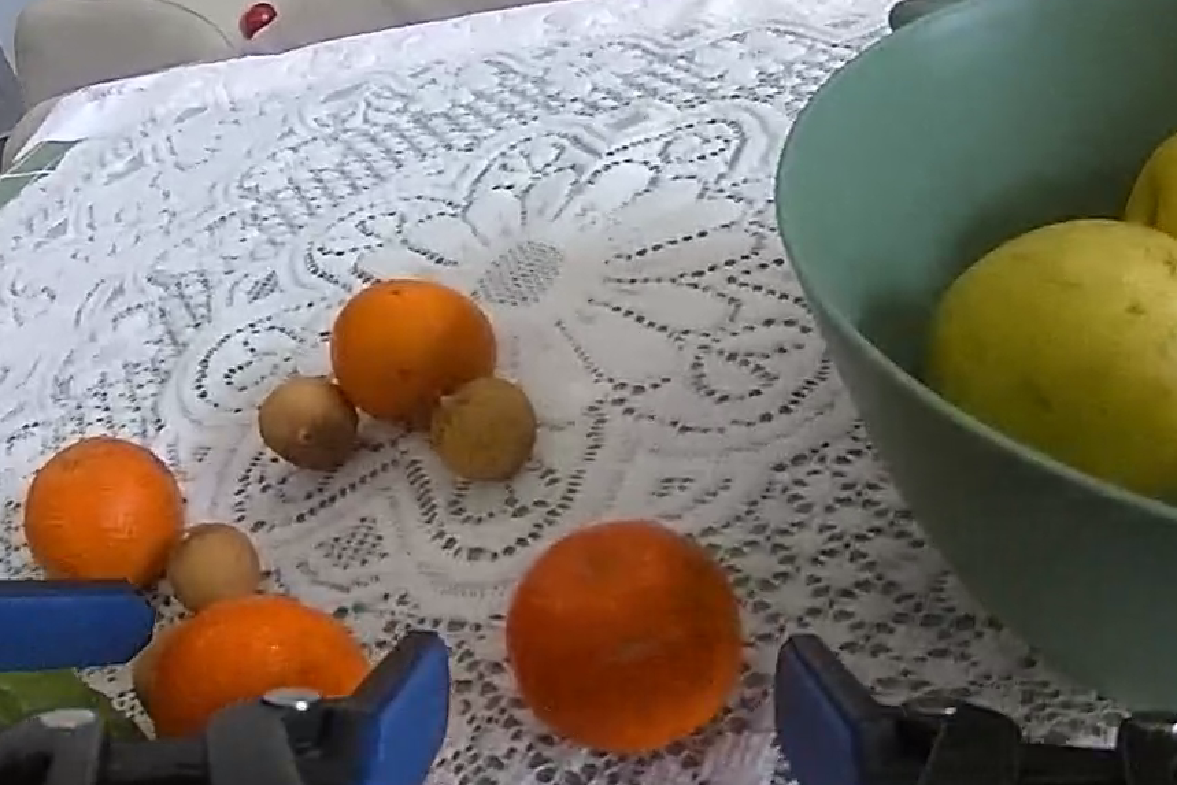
What's the small orange at (624, 629)'s width? approximately 4.2 centimeters
Quick one: depth of the small orange at (624, 629)? approximately 17.5 centimeters
